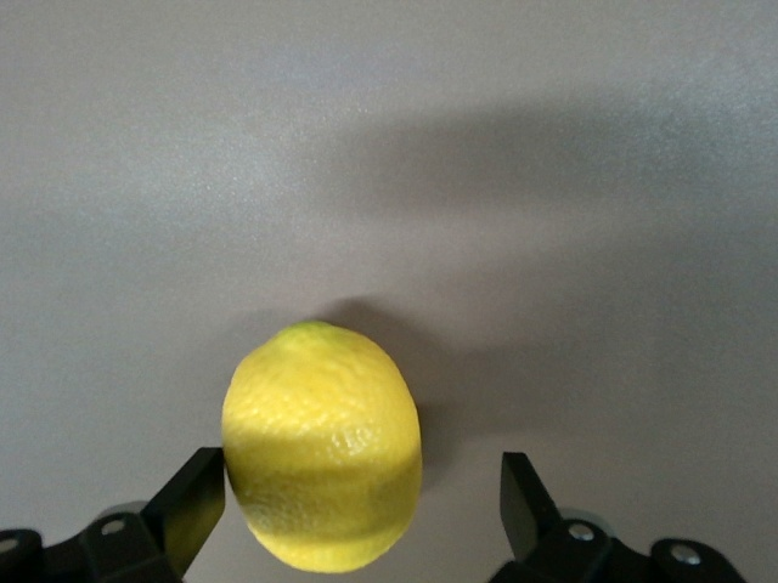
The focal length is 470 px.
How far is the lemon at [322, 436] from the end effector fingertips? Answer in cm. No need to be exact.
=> 4 centimetres
